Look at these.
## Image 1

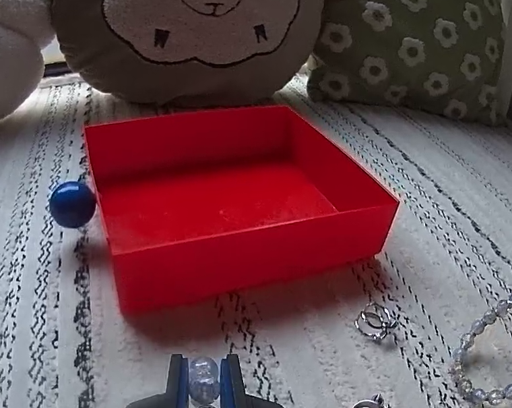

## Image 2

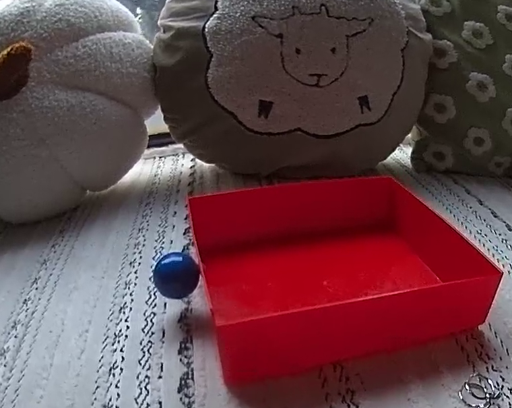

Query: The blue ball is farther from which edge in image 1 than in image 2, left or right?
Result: right
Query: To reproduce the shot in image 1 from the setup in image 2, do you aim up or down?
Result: down
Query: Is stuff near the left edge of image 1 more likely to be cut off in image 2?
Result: no
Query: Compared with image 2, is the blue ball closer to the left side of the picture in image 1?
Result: yes
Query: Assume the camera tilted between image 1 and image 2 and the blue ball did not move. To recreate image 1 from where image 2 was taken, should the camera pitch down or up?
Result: down
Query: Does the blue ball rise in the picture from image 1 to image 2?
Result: no
